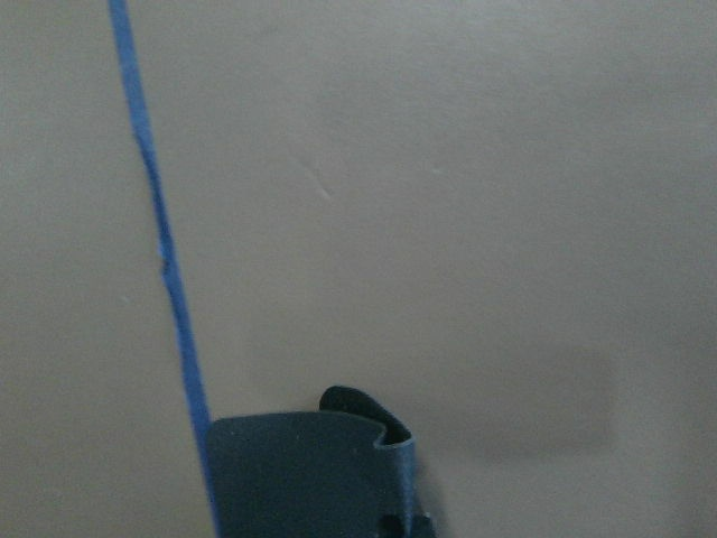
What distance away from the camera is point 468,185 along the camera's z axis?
0.627ft

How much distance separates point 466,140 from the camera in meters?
0.191

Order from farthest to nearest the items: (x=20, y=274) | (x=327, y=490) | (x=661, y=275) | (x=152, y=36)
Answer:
(x=20, y=274)
(x=152, y=36)
(x=327, y=490)
(x=661, y=275)

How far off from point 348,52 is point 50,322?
0.182 metres

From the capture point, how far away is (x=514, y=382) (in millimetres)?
188

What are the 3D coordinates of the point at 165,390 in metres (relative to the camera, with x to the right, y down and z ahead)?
(-0.085, 0.054, 0.227)

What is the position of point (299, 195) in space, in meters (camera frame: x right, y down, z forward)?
(-0.024, -0.029, 0.208)

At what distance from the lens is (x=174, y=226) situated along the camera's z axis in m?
0.224

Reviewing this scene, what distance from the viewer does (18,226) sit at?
24.5 centimetres

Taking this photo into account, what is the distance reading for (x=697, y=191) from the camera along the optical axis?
0.172 meters

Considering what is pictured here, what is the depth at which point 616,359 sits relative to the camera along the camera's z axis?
179 mm

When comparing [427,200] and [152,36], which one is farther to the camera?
[152,36]

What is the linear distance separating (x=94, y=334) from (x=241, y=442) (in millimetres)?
87

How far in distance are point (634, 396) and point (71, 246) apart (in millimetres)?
241

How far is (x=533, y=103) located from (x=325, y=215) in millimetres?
87

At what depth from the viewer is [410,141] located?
19.6 centimetres

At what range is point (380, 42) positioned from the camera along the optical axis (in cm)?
19.9

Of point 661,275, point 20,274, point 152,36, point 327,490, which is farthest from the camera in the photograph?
point 20,274

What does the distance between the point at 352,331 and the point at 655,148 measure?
0.411 ft

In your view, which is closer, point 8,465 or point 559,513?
point 559,513

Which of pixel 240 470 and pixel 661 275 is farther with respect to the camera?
pixel 240 470

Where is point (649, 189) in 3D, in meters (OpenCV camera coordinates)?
(0.098, -0.026, 0.176)

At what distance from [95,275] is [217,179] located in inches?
2.92
